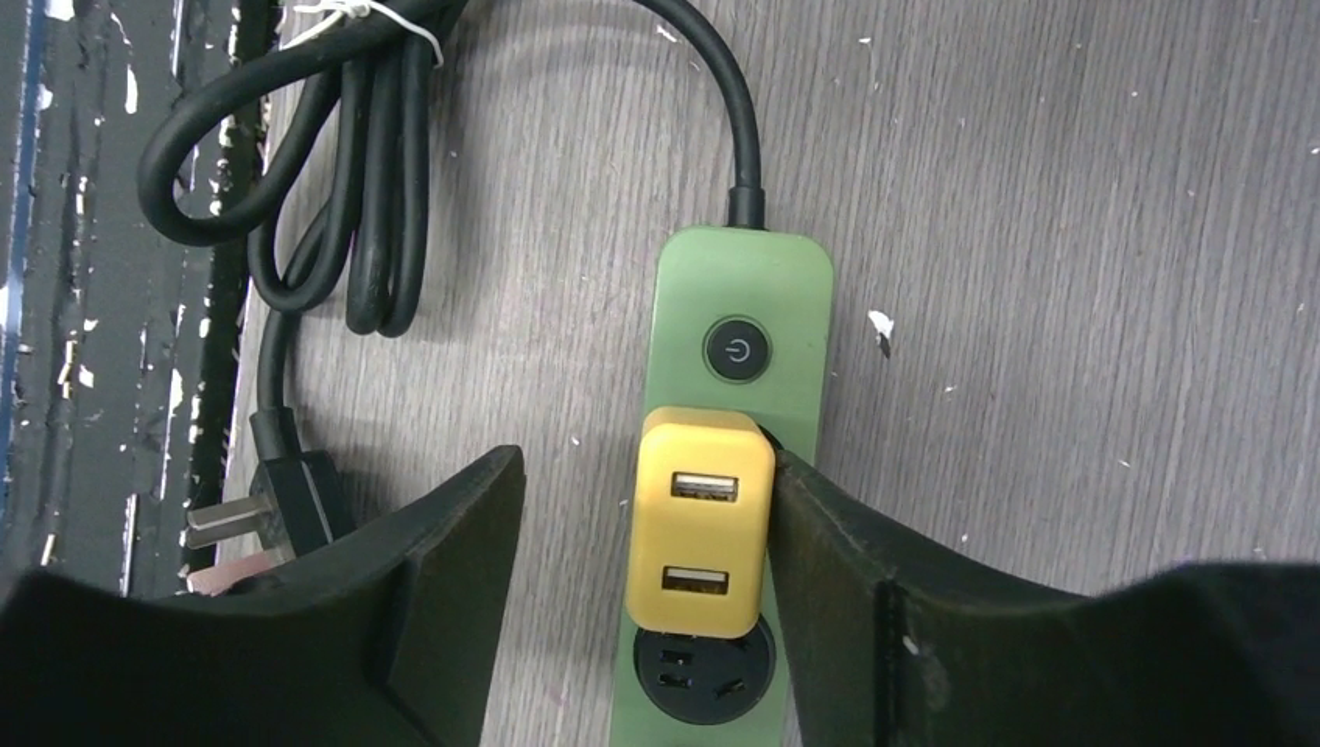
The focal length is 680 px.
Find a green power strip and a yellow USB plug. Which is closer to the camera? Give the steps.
Green power strip: at (744, 284), depth ≈ 17.0 cm
Yellow USB plug: at (707, 452), depth ≈ 12.4 cm
Depths: 12.4 < 17.0
Answer: yellow USB plug
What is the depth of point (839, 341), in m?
0.198
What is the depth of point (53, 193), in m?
0.204
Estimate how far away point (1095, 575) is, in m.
0.198
